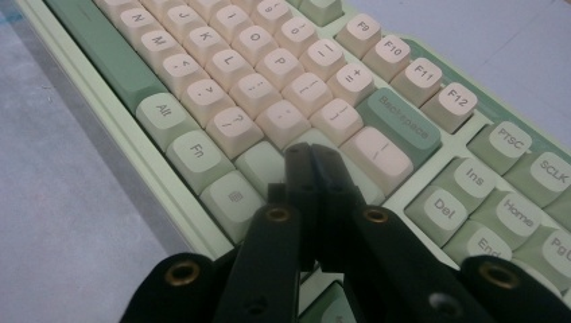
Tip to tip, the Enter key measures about 3.5 cm.
